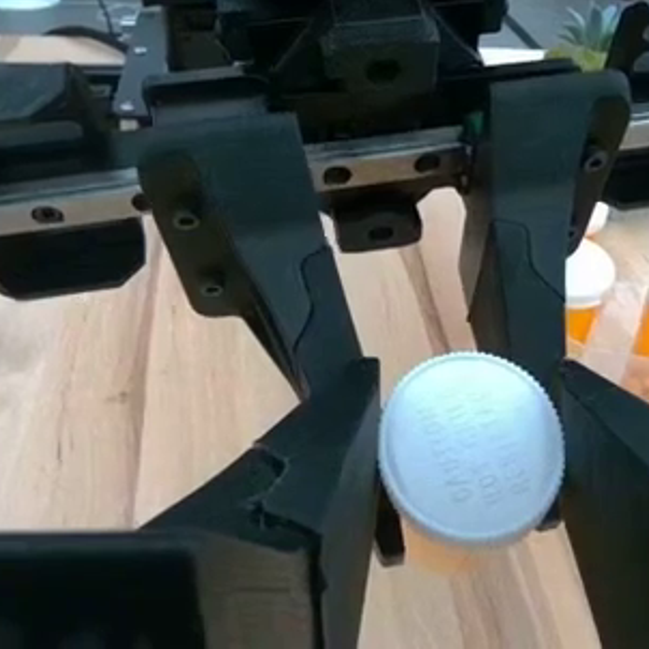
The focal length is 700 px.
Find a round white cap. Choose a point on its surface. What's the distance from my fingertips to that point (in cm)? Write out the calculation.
Where the fingertips would meet: pixel (473, 383), depth ≈ 10.9 cm
Round white cap: pixel (469, 439), depth ≈ 9.5 cm
Ahead = object depth − fingertip depth = 9.5 − 10.9 = -1.4 cm
Right of the fingertips ≈ -0.2 cm
Down from the fingertips ≈ 0.5 cm
Straight-line distance = √(ahead² + right² + down²) = √((-1.4)² + (-0.2)² + 0.5²) = 1.5 cm
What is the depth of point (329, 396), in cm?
8.9
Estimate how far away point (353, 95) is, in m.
0.144
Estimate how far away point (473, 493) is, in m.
0.092
